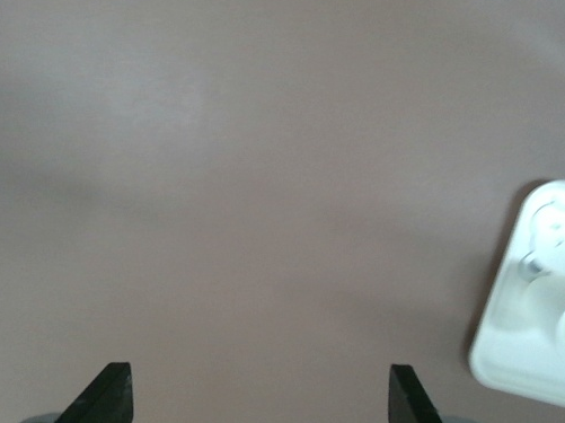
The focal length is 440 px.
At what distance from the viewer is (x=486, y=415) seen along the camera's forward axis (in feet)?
1.516

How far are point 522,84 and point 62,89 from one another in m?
0.451

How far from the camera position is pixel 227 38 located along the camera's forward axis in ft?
1.396

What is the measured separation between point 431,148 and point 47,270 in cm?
41.2

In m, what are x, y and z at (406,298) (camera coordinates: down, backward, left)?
(0.090, -0.450, -0.129)

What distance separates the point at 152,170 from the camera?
1.447 feet

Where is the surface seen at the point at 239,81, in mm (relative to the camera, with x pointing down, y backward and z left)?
(-126, -430, 42)

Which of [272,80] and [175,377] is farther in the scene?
[175,377]

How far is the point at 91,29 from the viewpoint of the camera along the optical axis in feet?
1.402

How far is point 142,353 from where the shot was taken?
18.21 inches

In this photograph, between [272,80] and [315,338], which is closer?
[272,80]

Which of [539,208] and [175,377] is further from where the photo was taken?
[175,377]

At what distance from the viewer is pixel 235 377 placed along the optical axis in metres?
0.463

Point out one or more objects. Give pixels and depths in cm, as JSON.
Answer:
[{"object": "tray", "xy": [510, 341], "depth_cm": 44.9}]

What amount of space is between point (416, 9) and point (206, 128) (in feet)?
0.760

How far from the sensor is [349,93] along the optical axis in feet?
1.406

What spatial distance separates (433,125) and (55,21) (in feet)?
1.251

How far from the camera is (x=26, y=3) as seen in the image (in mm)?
426
